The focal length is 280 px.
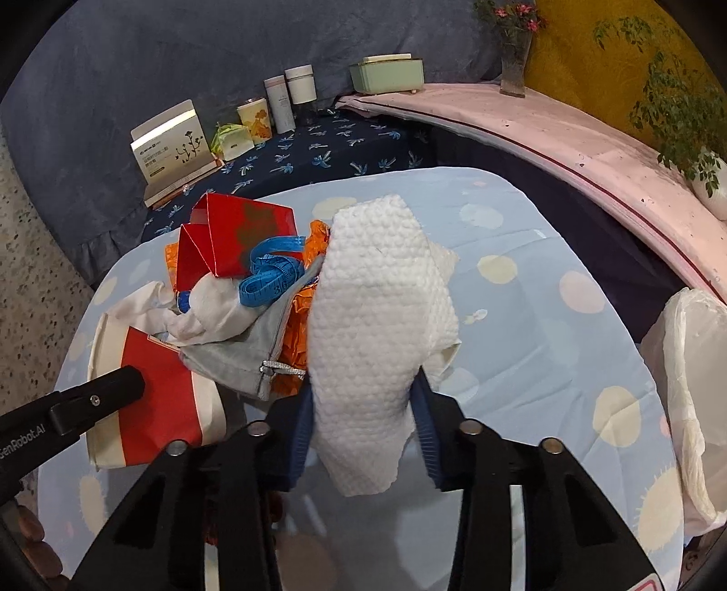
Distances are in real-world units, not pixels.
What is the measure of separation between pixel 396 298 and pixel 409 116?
591mm

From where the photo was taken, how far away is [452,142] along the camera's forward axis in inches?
23.18

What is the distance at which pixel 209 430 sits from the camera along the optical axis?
12.4cm

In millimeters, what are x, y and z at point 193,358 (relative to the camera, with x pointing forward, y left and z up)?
(138, 99, -31)

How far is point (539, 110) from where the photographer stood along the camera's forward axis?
0.518 m

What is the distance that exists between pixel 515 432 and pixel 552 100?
1154 millimetres

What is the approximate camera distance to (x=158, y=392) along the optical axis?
117 millimetres

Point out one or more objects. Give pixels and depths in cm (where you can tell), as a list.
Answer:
- bag [686,391]
- paper towel [376,327]: 9.9 cm

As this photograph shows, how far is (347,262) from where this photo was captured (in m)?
0.097

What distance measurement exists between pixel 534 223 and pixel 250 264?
0.266 m

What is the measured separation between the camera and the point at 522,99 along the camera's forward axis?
0.628 m

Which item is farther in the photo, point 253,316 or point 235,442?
point 253,316

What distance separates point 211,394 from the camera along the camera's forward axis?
13.3cm

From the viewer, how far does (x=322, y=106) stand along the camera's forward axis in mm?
734

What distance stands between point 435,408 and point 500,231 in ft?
0.705

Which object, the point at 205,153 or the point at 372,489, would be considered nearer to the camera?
the point at 372,489

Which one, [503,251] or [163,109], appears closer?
[503,251]

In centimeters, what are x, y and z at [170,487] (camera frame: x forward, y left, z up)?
(4.7, 4.9, -4.6)
